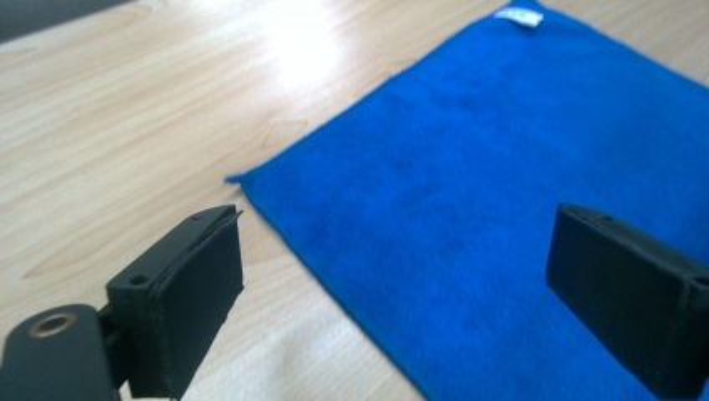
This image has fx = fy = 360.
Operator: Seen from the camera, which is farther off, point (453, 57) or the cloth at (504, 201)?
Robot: Point (453, 57).
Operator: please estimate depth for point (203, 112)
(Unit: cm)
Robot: Around 22.3cm.
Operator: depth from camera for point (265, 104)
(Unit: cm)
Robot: Around 22.9cm.
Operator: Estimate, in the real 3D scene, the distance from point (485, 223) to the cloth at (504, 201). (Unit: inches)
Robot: Around 0.7in.
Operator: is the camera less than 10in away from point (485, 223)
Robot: Yep.
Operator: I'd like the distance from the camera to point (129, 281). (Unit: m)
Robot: Around 0.062m.
